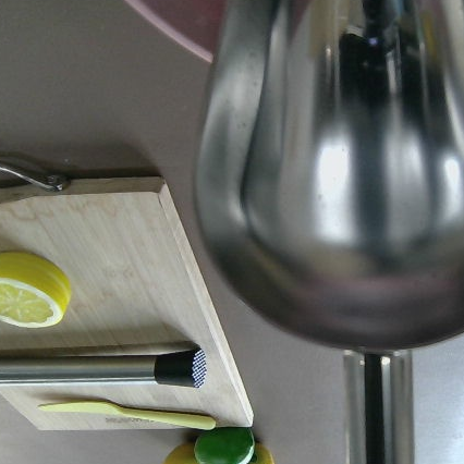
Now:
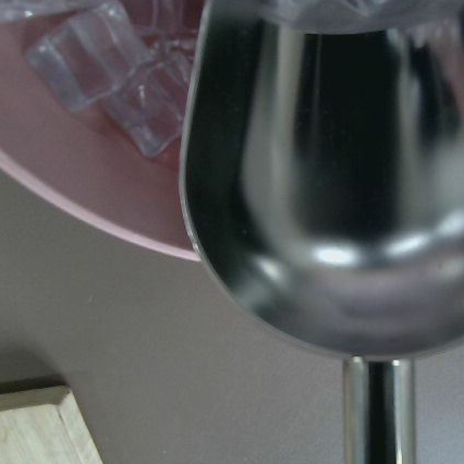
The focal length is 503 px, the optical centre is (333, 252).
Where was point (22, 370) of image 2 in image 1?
[124, 161]
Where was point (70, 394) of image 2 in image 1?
[165, 185]
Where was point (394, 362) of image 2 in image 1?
moved
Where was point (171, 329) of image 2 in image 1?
hidden
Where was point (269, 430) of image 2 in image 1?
hidden
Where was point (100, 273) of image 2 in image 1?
[195, 87]
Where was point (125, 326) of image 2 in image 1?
hidden
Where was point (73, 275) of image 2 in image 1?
[171, 85]
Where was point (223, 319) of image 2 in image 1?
hidden
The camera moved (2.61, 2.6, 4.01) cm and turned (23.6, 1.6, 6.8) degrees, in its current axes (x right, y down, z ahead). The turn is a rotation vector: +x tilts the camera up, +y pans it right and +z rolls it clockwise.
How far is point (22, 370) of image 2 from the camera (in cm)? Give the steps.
Match in image 1: (124, 161)
Lens distortion: small
Without the rotation = (124, 161) rotated by (-23.6, -1.6, -6.8) degrees = (105, 399)
Parallax in x = 105 - 22 = 83 px
Pixels from centre = 105 - 333 = -228 px
Depth = (focal length · move right - pixels from centre · move ahead) / parallax = (503 · 2.61 - (-228) · 4.01) / 83 = (1312.83 - (-914.28)) / 83 = 2227.11 / 83 = 26.8 cm
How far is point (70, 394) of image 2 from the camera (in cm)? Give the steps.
Match in image 1: (165, 185)
Lens distortion: small
Without the rotation = (165, 185) rotated by (-23.6, -1.6, -6.8) degrees = (148, 419)
Parallax in x = 148 - 70 = 78 px
Pixels from centre = 148 - 333 = -185 px
Depth = (focal length · move right - pixels from centre · move ahead) / parallax = (503 · 2.61 - (-185) · 4.01) / 78 = (1312.83 - (-741.85)) / 78 = 2054.68 / 78 = 26.3 cm
